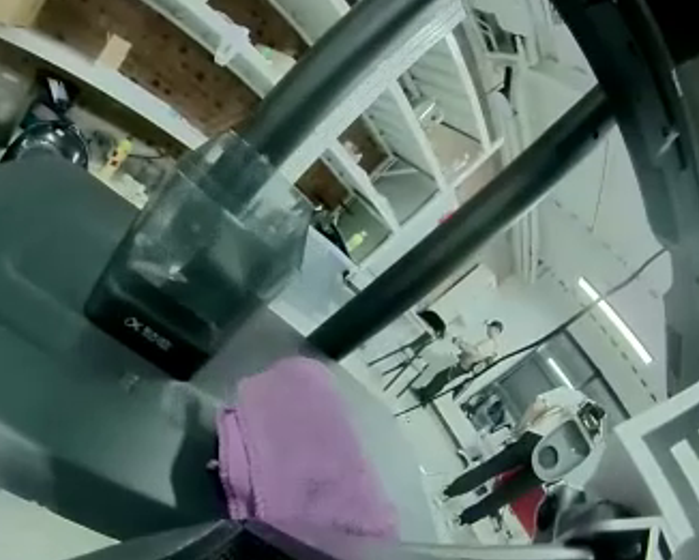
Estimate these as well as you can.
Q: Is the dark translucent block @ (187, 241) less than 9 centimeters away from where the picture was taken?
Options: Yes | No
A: No
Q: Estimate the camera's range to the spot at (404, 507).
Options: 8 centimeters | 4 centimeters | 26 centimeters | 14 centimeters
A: 26 centimeters
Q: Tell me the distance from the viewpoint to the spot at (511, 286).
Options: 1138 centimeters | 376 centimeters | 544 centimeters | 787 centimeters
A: 544 centimeters
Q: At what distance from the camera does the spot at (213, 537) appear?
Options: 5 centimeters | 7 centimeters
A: 7 centimeters
